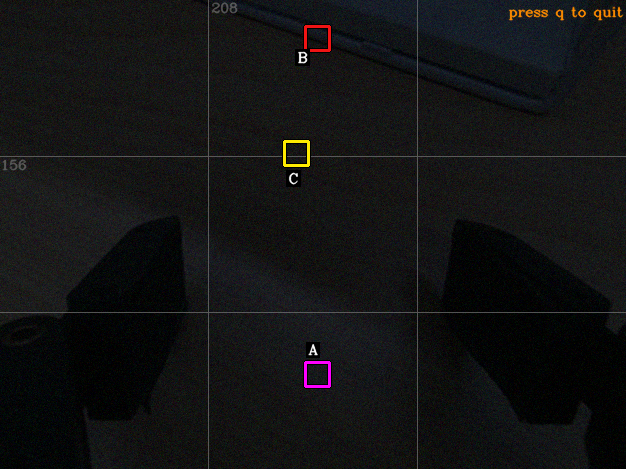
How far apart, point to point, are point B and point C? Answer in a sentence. I get 2.0in.
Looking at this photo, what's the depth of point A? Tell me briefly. Depth: 3.8in.
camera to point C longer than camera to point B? no
